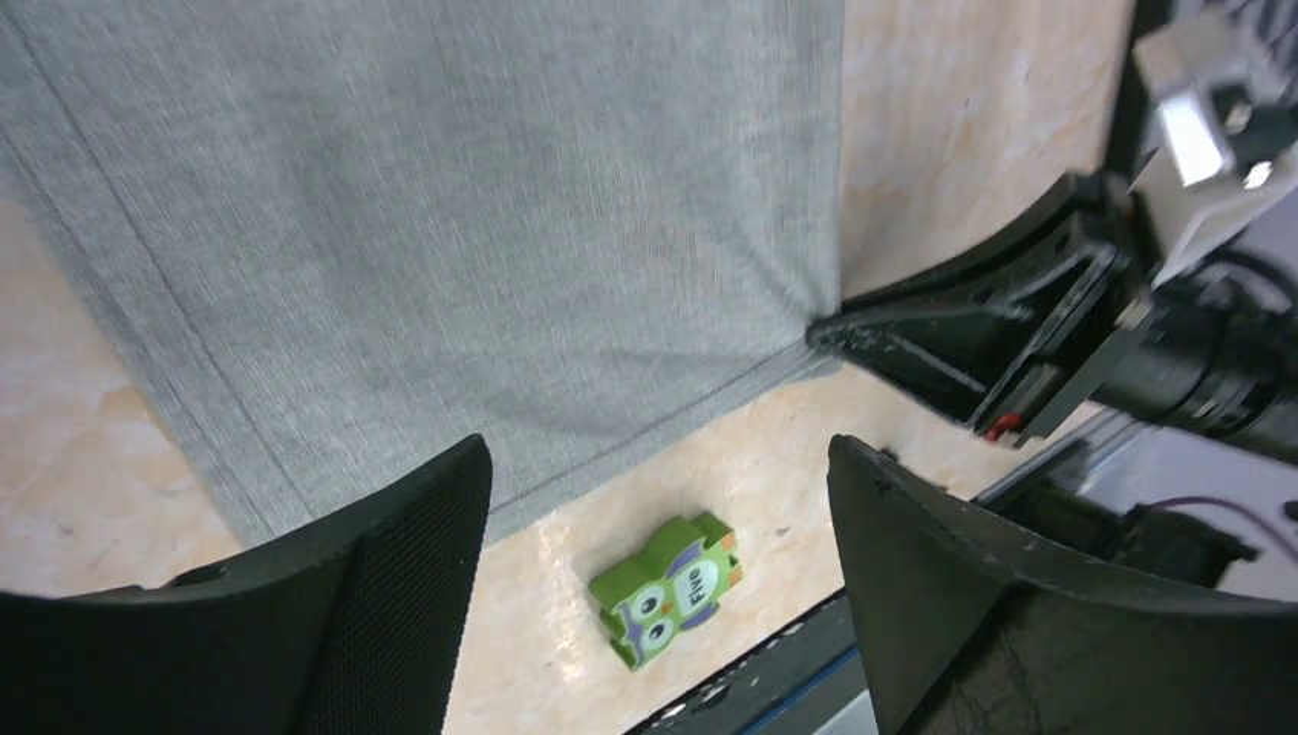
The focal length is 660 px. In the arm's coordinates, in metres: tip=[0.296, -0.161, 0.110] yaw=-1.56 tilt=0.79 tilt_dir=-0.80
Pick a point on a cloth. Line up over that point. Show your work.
Cloth: pixel (430, 221)
Where the gripper would land: (491, 343)
Offset right in the image ~ -0.017 m
Offset up in the image ~ 0.042 m
Image right, in the arm's axes = (cos(yaw), sin(yaw)) = (cos(-1.56), sin(-1.56)) = (0.011, -1.000)
Image up, in the arm's axes = (-sin(yaw), cos(yaw)) = (1.000, 0.011)
Move = offset right * image right + offset up * image up = -0.017 * (0.011, -1.000) + 0.042 * (1.000, 0.011) = (0.042, 0.017) m
Goal = tip + move = (0.296, -0.161) + (0.042, 0.017) = (0.338, -0.144) m
Length of the move = sqrt(0.042**2 + 0.017**2) = 0.045 m
Lined up before moving (within 0.02 m)? 0.045 >= 0.02, so no
